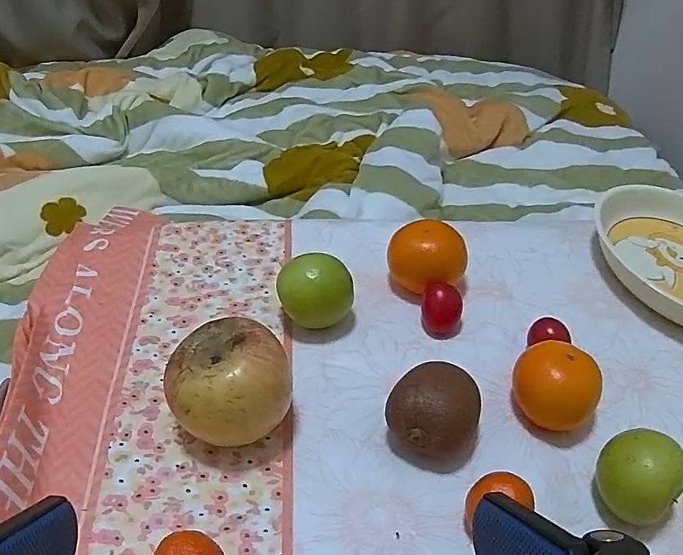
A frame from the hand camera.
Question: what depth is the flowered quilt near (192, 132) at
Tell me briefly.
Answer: Roughly 100.8cm from the viewpoint.

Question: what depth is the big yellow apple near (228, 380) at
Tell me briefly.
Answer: Roughly 30.9cm from the viewpoint.

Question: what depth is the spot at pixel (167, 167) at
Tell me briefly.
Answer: Roughly 91.2cm from the viewpoint.

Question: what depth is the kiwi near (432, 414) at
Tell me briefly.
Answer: Roughly 32.6cm from the viewpoint.

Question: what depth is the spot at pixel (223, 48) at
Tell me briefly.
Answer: Roughly 132.9cm from the viewpoint.

